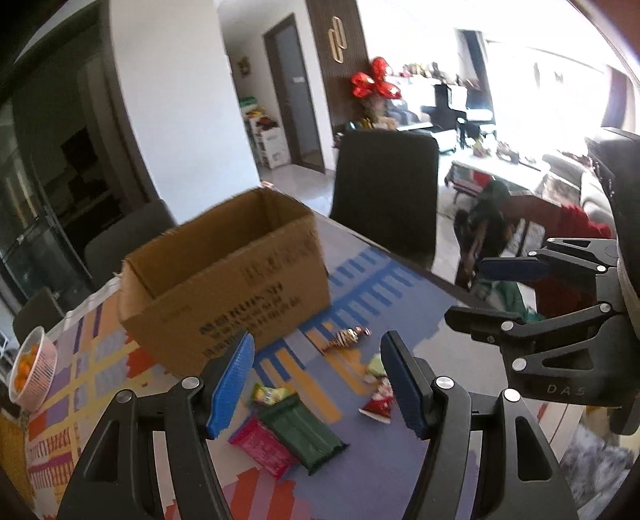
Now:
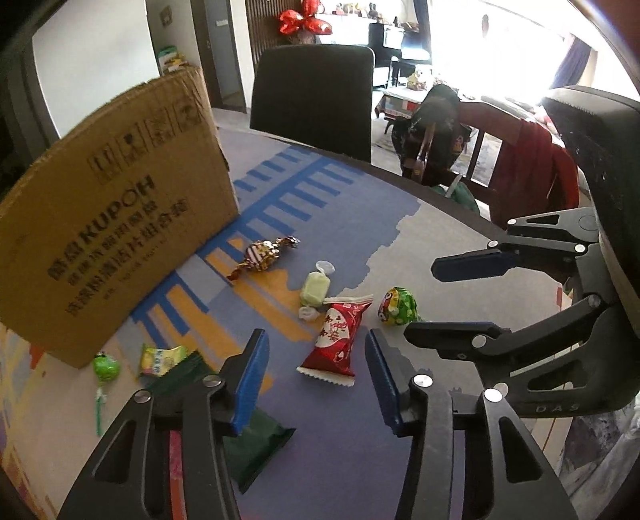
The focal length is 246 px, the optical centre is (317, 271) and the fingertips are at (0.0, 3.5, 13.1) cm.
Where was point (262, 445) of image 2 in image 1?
[328, 451]
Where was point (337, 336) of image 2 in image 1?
[385, 394]
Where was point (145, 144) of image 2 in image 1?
[280, 265]
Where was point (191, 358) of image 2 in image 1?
[293, 396]
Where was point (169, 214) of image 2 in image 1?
[288, 305]
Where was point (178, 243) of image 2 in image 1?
[289, 322]
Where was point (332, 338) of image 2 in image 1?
[382, 395]
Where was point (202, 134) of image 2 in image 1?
[315, 258]
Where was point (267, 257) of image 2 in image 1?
[350, 342]
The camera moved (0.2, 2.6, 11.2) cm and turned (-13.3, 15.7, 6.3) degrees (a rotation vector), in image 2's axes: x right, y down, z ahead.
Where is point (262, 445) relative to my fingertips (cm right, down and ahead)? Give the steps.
Same point in image 1: (328, 451)
Lens distortion: too large to triangulate
Depth by eye ≈ 11.1 cm
Right of the camera ≈ -3.1 cm
Down from the camera ≈ 9.7 cm
Offset = (right, down, depth) - fingertips = (-3.1, 9.7, 11.1) - (0.0, 3.5, 13.1) = (-3.1, 6.2, -2.0) cm
Would closing now pinch that exact spot? no
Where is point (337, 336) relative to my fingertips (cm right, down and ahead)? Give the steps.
Same point in image 1: (385, 394)
Lens distortion: too large to triangulate
Depth by eye ≈ 14.4 cm
Right of the camera = (x - centre x) × depth / focal length = (337 - 317) × 14.4 / 246 = 1.2 cm
Down from the camera = (y - centre y) × depth / focal length = (336 - 271) × 14.4 / 246 = 3.8 cm
Offset = (right, down, depth) - fingertips = (1.2, 3.8, 14.4) - (0.0, 3.5, 13.1) = (1.2, 0.3, 1.3) cm
Would closing now pinch that exact spot? maybe
